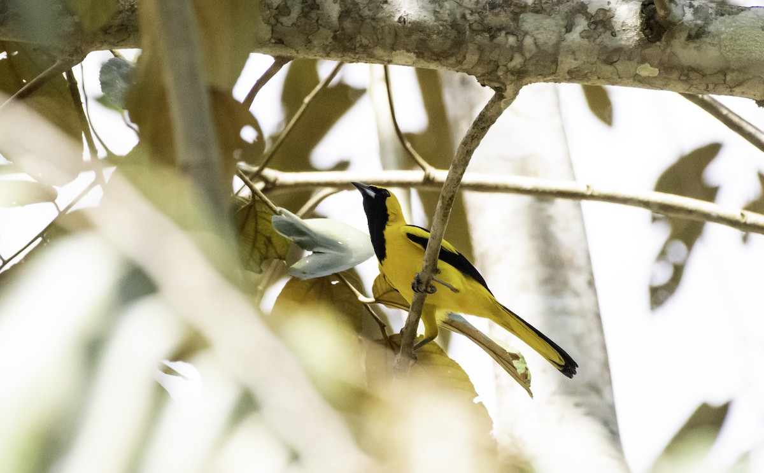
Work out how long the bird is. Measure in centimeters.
around 20.6 cm
